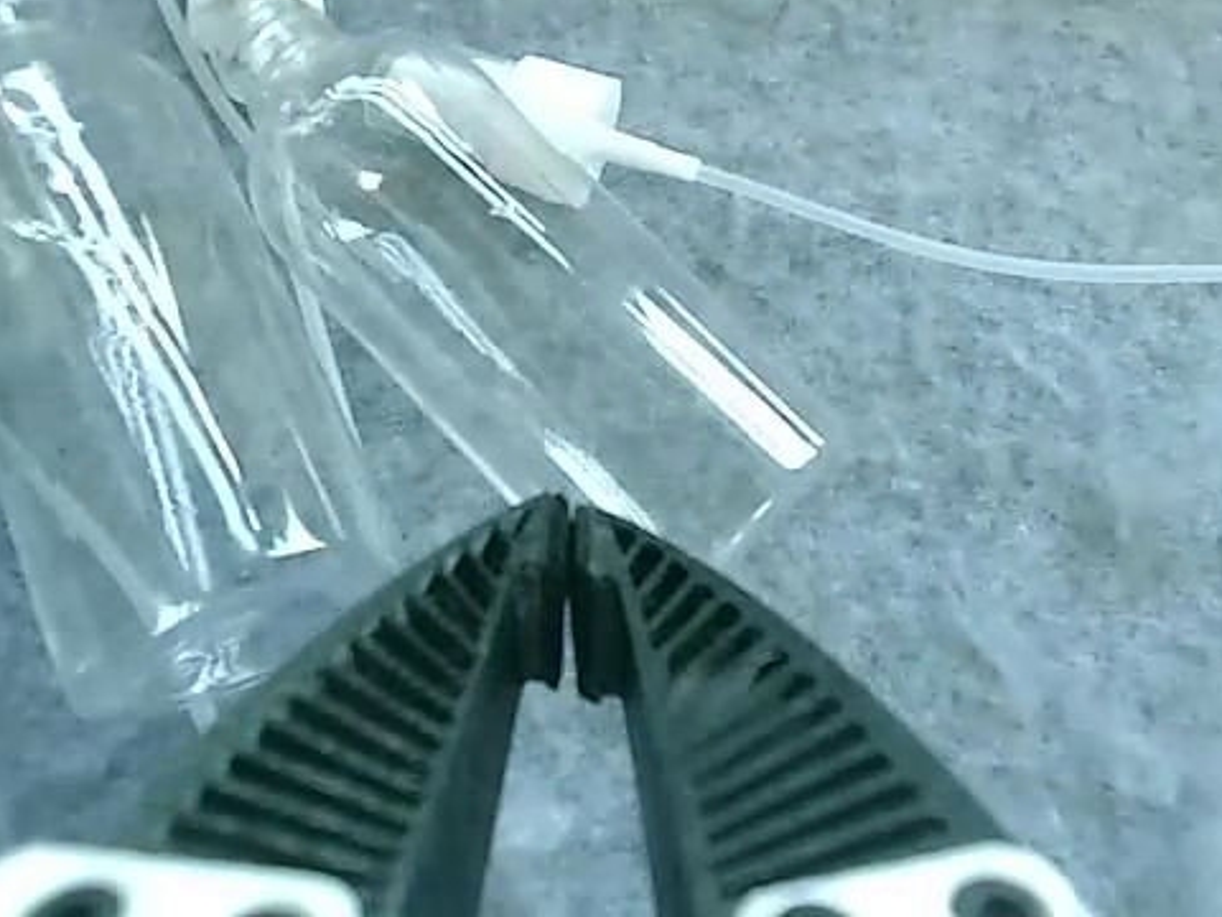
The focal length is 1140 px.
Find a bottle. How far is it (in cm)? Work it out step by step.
Location: (528, 312)
Edge pixels: (331, 316), (536, 129)
Span in pixels = √((536 - 331)² + (316 - 129)²) = 277 px
Real span ≈ 4.5 cm
Distance = focal length × real span / span in pixels = 1140 × 4.5 / 277 = 18.5 cm
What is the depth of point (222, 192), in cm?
18.4
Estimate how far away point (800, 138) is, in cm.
21.9
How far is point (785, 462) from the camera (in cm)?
18.7
